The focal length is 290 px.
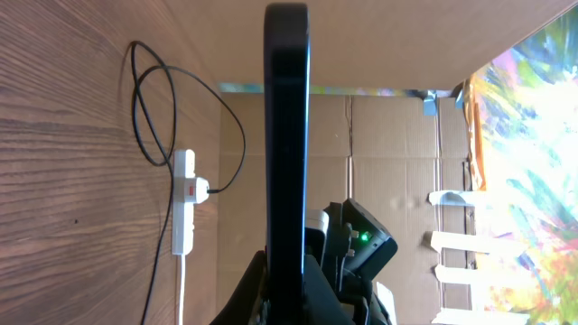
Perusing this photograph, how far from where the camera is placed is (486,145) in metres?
1.00

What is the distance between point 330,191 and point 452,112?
19.81 inches

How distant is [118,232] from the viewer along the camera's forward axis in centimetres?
37.7

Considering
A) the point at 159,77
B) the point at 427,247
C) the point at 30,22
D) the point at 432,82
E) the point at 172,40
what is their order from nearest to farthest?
1. the point at 30,22
2. the point at 159,77
3. the point at 172,40
4. the point at 432,82
5. the point at 427,247

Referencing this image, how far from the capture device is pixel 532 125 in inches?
39.97

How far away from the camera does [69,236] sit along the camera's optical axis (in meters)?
0.29

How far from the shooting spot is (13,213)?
23.0 centimetres

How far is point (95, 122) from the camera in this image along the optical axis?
328mm

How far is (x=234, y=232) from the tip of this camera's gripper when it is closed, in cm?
91.9

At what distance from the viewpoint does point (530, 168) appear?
99.9 cm

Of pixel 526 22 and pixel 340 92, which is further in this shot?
pixel 340 92

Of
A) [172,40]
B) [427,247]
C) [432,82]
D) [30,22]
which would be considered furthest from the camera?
[427,247]

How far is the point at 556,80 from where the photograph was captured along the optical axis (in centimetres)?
103.6

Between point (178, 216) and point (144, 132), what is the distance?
18.6cm

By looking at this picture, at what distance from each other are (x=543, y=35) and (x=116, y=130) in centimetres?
138.4

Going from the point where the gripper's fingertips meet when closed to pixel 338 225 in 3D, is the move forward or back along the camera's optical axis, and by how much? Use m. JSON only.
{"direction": "forward", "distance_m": 0.120}

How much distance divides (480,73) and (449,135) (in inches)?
10.11

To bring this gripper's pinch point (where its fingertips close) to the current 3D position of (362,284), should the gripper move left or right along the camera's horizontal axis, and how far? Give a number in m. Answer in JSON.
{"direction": "right", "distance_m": 0.076}

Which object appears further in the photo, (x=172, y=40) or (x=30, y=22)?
(x=172, y=40)

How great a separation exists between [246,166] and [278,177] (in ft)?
3.03

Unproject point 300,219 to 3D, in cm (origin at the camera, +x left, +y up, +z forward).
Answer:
(-0.2, -1.4, 7.0)

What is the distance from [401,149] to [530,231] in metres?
0.51

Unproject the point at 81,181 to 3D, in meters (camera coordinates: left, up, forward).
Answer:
(0.219, -0.020, 0.307)

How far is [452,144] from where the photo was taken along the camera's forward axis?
996mm

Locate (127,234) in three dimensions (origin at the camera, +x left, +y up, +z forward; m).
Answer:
(0.222, -0.098, 0.400)

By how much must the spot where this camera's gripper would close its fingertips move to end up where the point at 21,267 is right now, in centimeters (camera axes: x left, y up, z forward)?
(21.7, -5.1, 14.1)

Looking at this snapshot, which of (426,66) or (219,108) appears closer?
(426,66)
